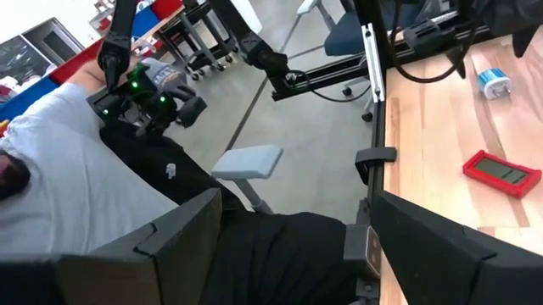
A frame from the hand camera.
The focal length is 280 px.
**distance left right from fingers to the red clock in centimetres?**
right: 25.6 cm

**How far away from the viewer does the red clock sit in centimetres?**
30.3 cm

